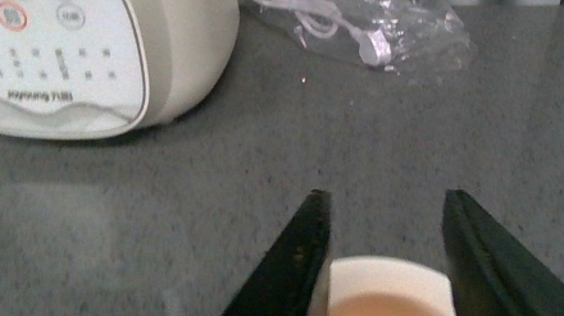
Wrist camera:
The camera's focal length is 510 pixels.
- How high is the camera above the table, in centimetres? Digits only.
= 23.6
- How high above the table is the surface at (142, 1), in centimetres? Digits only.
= 11.8
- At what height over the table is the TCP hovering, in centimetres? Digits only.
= 16.4
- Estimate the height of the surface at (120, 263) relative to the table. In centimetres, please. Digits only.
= 0.0
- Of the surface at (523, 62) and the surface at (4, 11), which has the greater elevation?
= surface at (4, 11)
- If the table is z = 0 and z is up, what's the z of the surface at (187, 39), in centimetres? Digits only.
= 8.0
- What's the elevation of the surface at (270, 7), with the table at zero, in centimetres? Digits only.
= 2.2
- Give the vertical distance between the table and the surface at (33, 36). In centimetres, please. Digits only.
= 10.0
